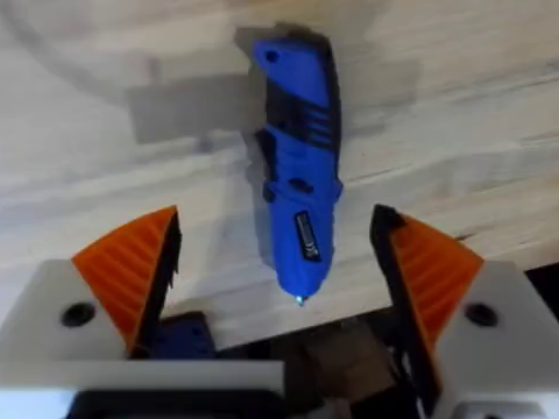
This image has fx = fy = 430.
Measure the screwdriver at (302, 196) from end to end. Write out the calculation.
Real size ≈ 19.2 cm
Edge pixels: (293, 29), (308, 296)
Size in pixels = √((308 - 293)² + (296 - 29)²) = 267 px
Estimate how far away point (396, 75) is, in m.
0.28
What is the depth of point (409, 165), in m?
0.33
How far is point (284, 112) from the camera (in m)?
0.24
